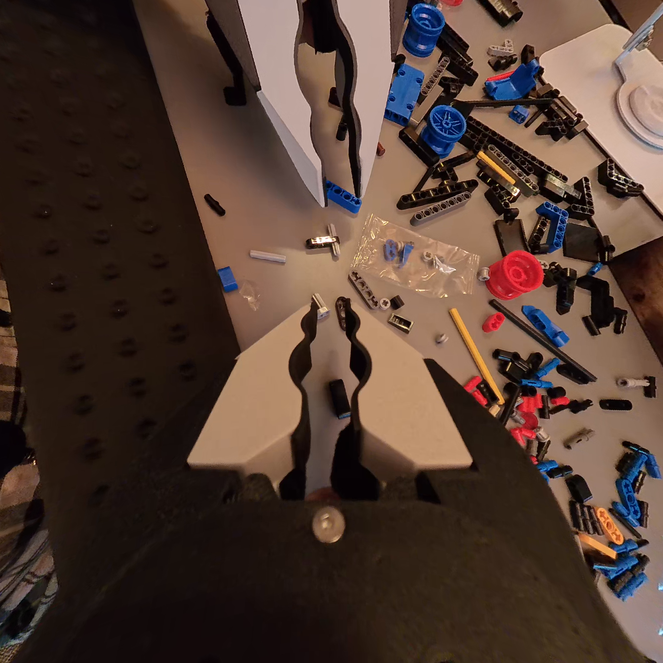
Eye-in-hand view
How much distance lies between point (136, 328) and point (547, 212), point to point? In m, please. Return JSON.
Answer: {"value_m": 0.309}
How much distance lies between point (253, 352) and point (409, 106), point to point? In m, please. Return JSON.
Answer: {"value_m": 0.254}
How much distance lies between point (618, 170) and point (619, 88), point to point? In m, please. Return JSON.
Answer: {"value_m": 0.094}
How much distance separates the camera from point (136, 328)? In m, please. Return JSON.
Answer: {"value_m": 0.145}
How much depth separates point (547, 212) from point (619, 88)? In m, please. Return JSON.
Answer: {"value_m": 0.050}
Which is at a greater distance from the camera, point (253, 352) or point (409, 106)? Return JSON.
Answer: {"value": "point (409, 106)"}
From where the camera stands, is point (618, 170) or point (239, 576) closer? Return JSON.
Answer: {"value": "point (239, 576)"}
